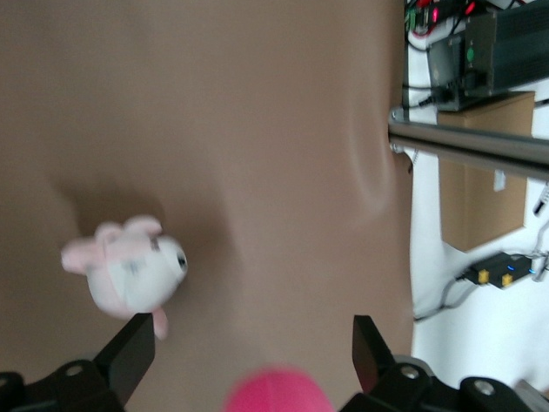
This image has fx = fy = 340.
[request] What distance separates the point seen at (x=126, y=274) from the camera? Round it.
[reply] Approx. 0.39 m.
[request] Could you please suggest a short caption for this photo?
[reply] A gripper's view over a brown tabletop
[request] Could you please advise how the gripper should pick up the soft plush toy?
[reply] Close the jaws gently around its body, as it is soft and squashes easily.
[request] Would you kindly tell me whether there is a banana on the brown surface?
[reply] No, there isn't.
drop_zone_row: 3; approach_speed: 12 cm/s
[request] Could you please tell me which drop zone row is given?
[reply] The drop zone row given is 3.
